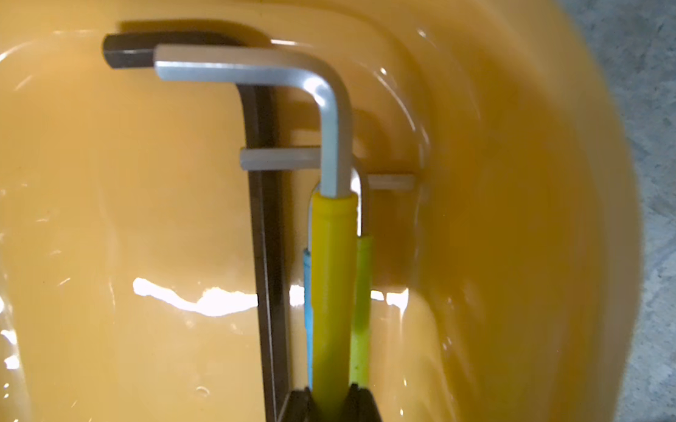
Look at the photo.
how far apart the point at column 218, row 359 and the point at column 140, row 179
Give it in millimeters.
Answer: Approximately 56 millimetres.
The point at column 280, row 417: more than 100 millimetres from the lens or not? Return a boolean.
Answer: False
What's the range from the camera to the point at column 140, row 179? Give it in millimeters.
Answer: Approximately 104 millimetres.
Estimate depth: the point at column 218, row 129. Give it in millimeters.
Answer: Approximately 99 millimetres.
